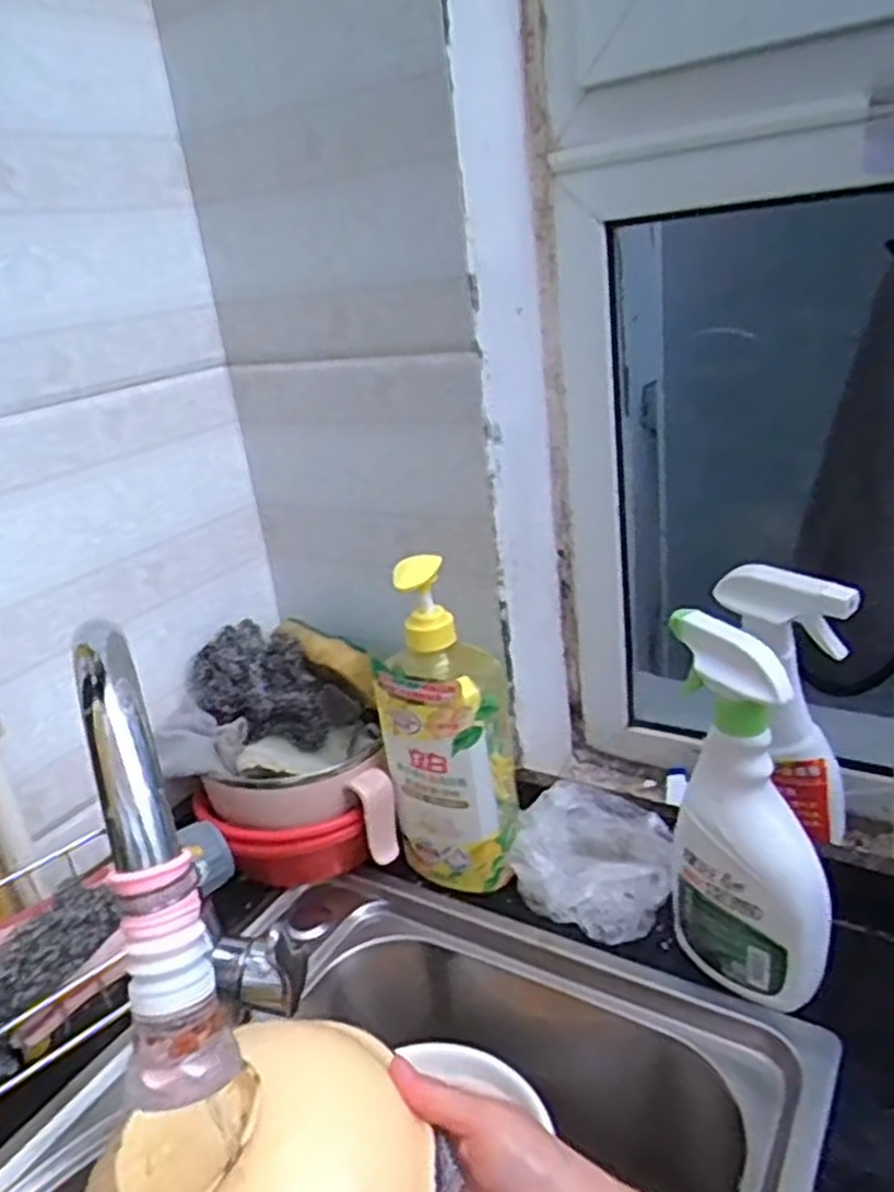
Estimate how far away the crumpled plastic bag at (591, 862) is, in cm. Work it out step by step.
Edges: (518, 824), (670, 894)
Actual size ~ 12.8 cm
Apparent size = sqrt((670 - 518)**2 + (894 - 824)**2) = 167 px
Focal length ~ 840 px
Distance = focal length * actual size / apparent size = 840 * 12.8 / 167 = 64.4 cm
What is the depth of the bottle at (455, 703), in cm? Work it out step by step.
Edges: (423, 553), (466, 894)
Actual size ~ 26.2 cm
Apparent size = sqrt((466 - 423)**2 + (894 - 553)**2) = 344 px
Distance = focal length * actual size / apparent size = 840 * 26.2 / 344 = 64.0 cm
